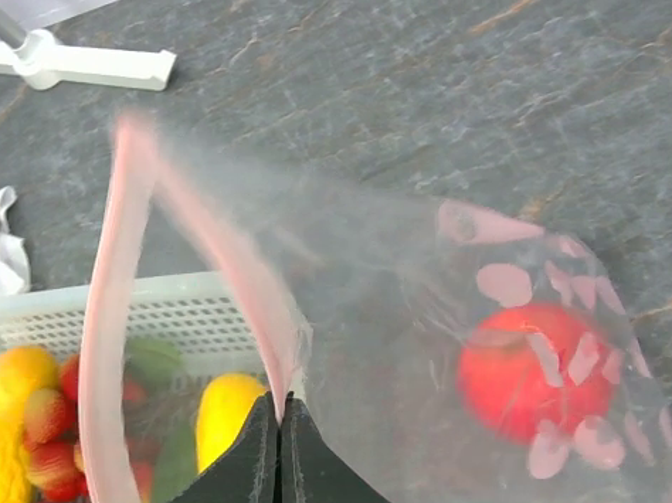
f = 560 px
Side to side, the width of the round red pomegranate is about 9 cm.
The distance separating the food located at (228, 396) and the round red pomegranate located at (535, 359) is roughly 20 cm.
